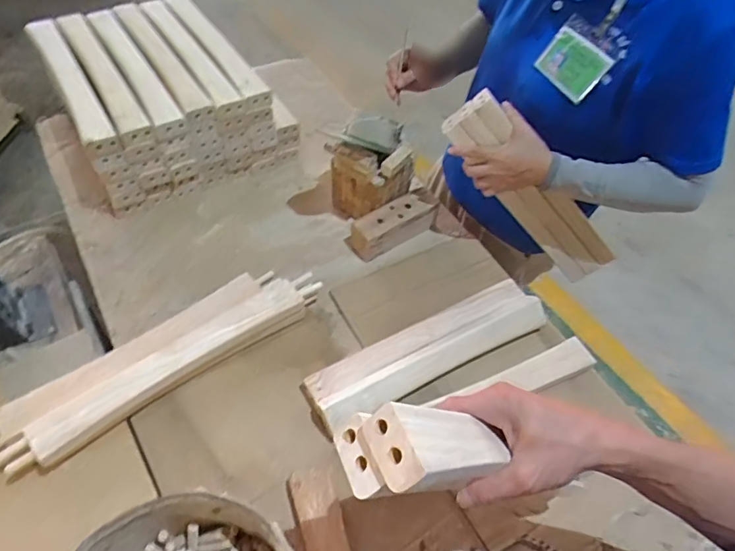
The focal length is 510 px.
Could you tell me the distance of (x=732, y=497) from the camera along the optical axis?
383mm

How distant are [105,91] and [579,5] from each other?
71.0 cm

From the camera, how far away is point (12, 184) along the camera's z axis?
1.753 metres

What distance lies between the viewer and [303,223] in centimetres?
88.8

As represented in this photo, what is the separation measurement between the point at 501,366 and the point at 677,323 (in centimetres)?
127.8

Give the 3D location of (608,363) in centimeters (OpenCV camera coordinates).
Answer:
(76.1, 27.8, 161.0)

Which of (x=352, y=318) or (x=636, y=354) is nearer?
(x=352, y=318)

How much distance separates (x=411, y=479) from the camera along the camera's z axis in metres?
0.299

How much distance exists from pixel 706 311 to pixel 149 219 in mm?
1791

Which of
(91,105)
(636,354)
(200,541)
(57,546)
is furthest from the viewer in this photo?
(636,354)

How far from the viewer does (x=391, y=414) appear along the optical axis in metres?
0.319

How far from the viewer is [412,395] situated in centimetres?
70.6

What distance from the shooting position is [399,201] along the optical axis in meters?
0.850

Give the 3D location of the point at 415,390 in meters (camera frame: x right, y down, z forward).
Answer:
(0.067, 0.160, 0.710)

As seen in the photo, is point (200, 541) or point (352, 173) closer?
point (200, 541)

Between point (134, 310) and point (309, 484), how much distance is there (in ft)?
1.246

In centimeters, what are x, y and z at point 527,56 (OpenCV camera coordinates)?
(26.3, -36.2, 84.4)

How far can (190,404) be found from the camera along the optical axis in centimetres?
68.4

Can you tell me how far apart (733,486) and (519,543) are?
0.298m

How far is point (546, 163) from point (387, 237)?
0.267 meters

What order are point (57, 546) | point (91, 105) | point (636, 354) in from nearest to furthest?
1. point (57, 546)
2. point (91, 105)
3. point (636, 354)

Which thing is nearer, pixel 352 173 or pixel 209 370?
pixel 209 370

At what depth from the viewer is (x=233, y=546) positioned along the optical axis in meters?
0.501
